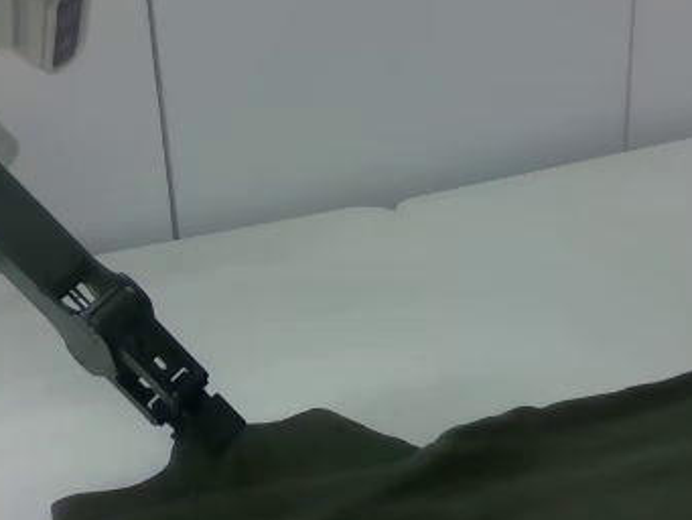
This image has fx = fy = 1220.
Query: Along the viewing direction, how far away is the pale panelled wall at <457, 13>?
Result: About 921 mm.
Query: How far does the camera sit from the surface at <35, 236>?
Result: That's 507 mm.
Query: distance camera the surface at <201, 96>
Result: 864 mm, roughly.
Query: the depth at the surface at <658, 183>?
Result: The depth is 933 mm.
Query: From where the camera stands, is the surface at <423, 149> or the surface at <439, 344> closer?
Result: The surface at <439, 344>, it seems.
